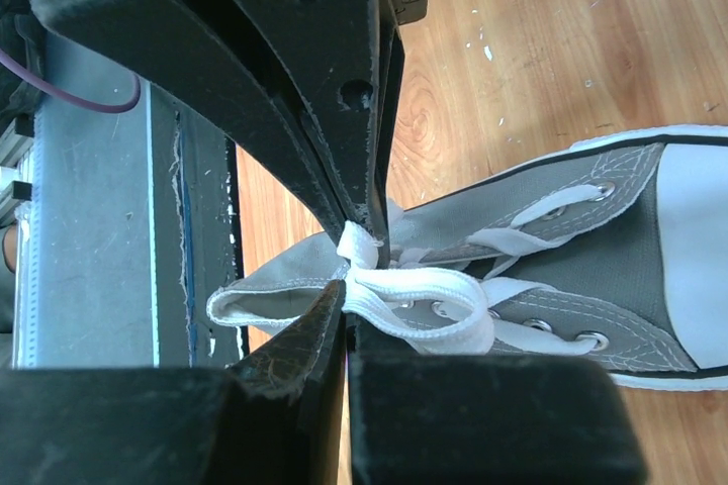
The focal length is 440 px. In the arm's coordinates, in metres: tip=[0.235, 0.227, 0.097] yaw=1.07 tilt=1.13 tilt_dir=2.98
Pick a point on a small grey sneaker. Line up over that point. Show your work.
Small grey sneaker: at (610, 257)
Spot straight below the gripper: (456, 295)
Gap right in the image ≈ 0.075 m
Gap up in the image ≈ 0.010 m
Image right, in the arm's axes = (cos(yaw), sin(yaw)) = (cos(1.07), sin(1.07)) = (0.480, 0.877)
Image up, in the arm's axes = (-sin(yaw), cos(yaw)) = (-0.877, 0.480)
Move = gap right × image right + gap up × image up = 0.075 × (0.480, 0.877) + 0.010 × (-0.877, 0.480) = (0.027, 0.071) m
New position = tip + move = (0.235, 0.227) + (0.027, 0.071) = (0.262, 0.298) m
Length of the move = √(0.027² + 0.071²) = 0.076 m
Lined up already (within 0.02 m)? 0.076 ≥ 0.02, so no
